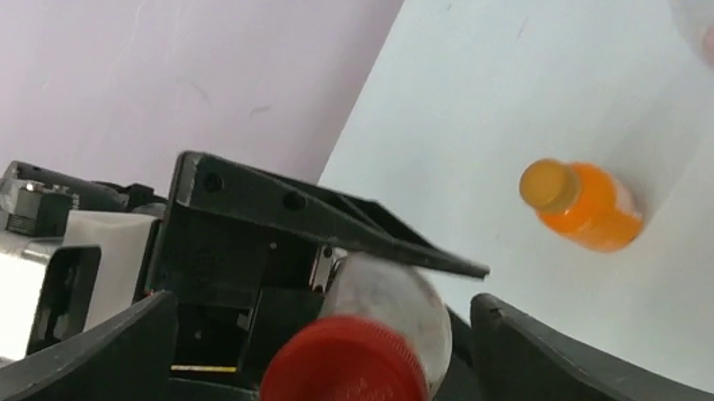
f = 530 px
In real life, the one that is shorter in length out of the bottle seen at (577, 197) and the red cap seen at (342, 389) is the red cap.
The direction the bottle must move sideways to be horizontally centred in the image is left.
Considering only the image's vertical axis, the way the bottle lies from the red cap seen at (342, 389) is up.
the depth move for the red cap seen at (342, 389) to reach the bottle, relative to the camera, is farther
